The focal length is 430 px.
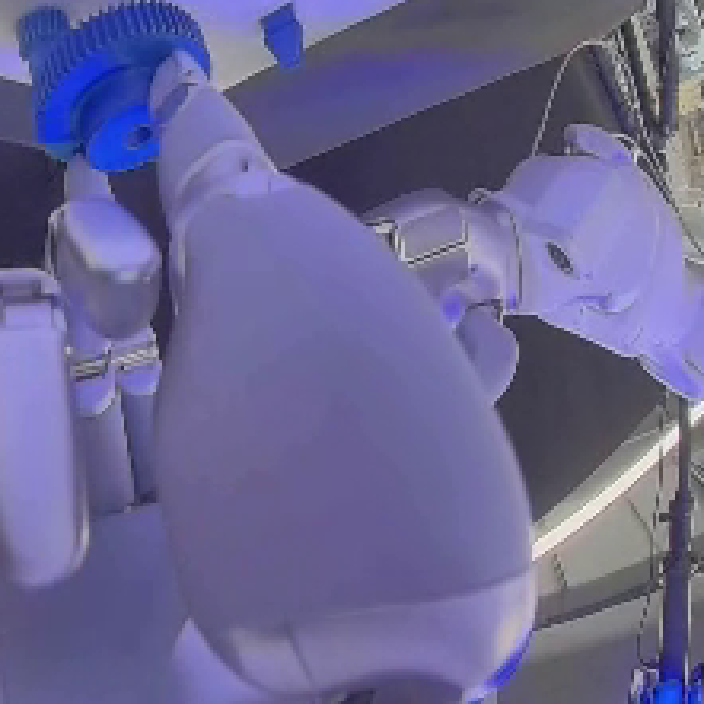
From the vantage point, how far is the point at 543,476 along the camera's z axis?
129.5 centimetres

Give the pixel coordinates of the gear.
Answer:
[116, 74]

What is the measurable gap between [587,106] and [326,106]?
516mm

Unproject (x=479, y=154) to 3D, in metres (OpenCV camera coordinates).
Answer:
(0.219, -0.244, 0.675)

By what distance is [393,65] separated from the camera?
1.177 feet

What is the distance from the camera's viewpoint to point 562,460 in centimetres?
127.8

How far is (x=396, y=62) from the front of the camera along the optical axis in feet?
1.152

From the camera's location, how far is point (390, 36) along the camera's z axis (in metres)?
0.286

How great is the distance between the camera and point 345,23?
23.9cm

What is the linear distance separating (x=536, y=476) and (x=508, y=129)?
0.912 meters

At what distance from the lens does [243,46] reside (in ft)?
0.699

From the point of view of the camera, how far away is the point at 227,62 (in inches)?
8.84

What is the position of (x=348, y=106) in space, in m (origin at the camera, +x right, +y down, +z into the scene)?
(0.005, -0.213, 0.446)

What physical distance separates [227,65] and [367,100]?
0.825ft
